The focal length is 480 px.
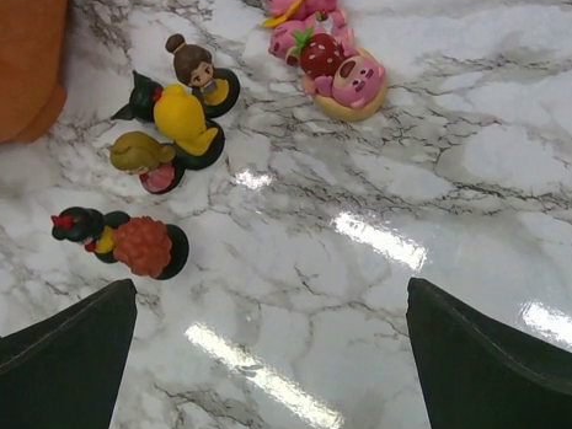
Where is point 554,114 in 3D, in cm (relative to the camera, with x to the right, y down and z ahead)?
(17.8, -6.6, 31.9)

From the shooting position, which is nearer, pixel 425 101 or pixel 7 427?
pixel 7 427

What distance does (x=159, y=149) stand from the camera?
0.39 meters

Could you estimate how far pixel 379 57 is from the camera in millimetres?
375

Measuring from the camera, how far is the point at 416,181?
1.118 ft

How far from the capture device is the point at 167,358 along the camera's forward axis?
1.232 ft

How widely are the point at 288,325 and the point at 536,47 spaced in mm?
262

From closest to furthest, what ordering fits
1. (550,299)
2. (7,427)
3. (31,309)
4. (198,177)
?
(7,427) < (550,299) < (198,177) < (31,309)

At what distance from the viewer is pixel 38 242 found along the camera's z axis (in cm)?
45.4

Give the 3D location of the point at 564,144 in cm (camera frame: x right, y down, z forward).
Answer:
(18.1, -4.6, 31.2)

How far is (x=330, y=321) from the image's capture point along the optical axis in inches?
13.29

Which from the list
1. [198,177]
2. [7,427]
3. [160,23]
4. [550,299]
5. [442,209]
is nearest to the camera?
[7,427]

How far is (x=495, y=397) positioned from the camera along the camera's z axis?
8.5 cm

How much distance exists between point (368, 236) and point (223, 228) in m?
0.12

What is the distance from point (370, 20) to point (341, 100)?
86mm

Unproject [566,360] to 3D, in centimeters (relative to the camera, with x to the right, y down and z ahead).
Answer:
(4.9, 2.6, 8.3)

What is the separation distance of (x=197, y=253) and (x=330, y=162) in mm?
128

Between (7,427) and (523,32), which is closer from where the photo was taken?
(7,427)

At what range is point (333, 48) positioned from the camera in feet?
1.10

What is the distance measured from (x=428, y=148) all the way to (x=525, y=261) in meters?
0.10

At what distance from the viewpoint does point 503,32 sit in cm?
34.5

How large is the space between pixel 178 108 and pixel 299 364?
0.20 meters

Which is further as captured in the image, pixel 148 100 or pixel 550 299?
pixel 148 100
